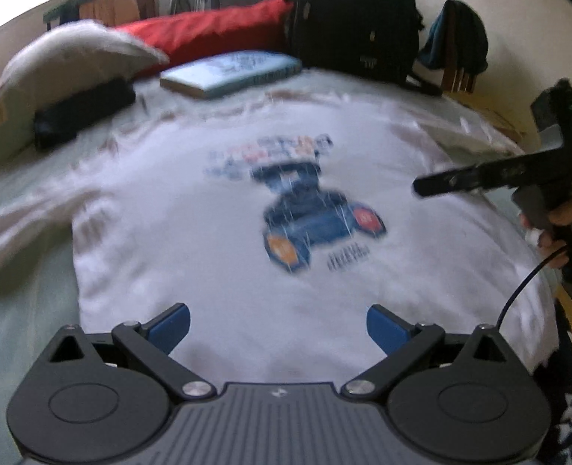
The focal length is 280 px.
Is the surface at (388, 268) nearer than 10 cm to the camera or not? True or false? false
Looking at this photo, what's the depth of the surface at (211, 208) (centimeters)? Close to 22.6 cm.
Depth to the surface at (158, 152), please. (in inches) That's 11.2 in.
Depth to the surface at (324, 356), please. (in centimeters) It's about 14.9 cm away.
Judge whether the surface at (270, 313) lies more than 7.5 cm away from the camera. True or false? true
